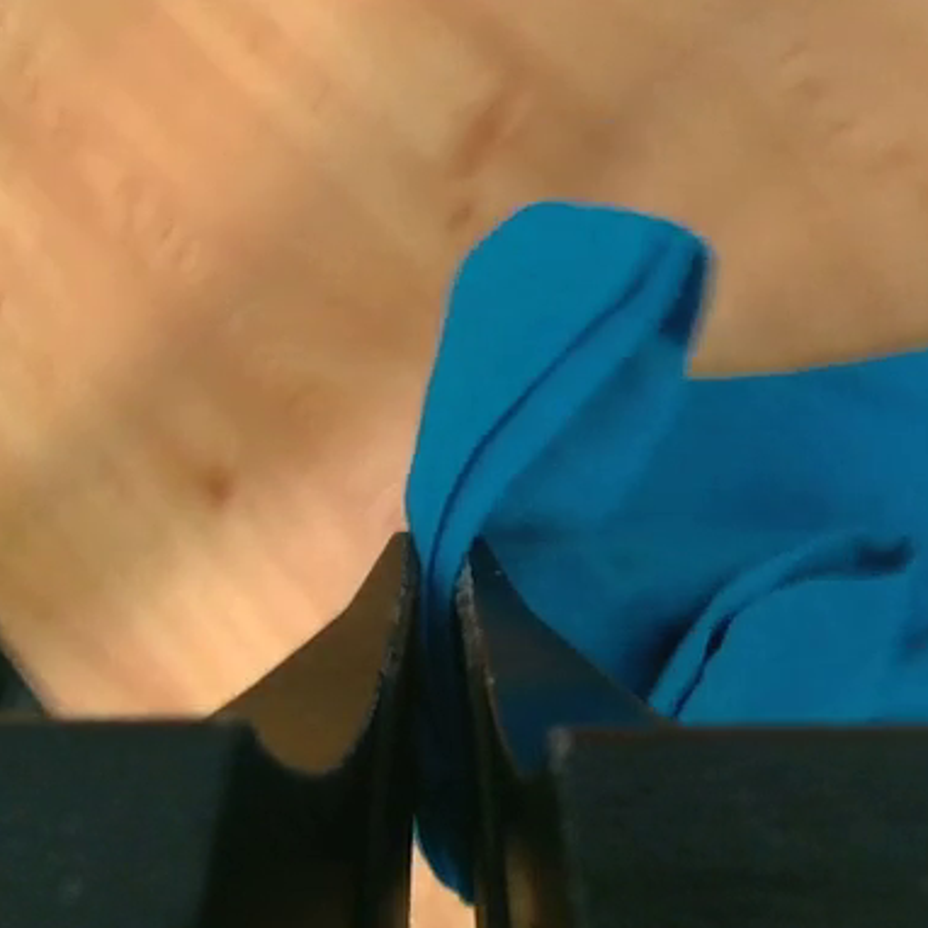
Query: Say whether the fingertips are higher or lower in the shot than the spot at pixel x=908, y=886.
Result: higher
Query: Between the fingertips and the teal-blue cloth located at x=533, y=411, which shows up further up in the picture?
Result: the teal-blue cloth located at x=533, y=411
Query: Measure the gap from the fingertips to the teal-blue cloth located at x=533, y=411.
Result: about 2.8 centimetres
